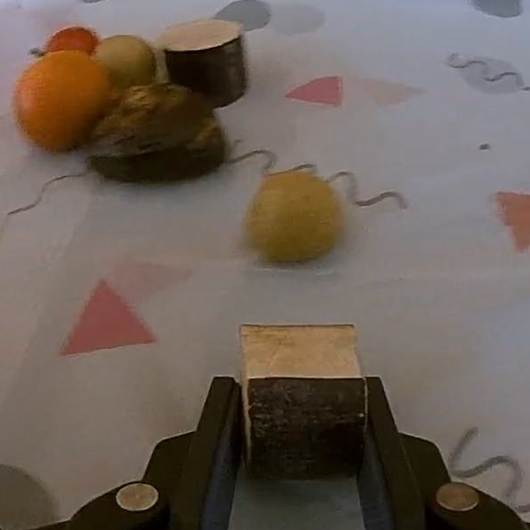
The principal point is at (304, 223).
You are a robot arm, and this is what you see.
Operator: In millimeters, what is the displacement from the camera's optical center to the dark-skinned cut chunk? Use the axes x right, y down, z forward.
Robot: (1, 29, 101)
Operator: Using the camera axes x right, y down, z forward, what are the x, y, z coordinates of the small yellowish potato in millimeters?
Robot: (0, -8, 144)
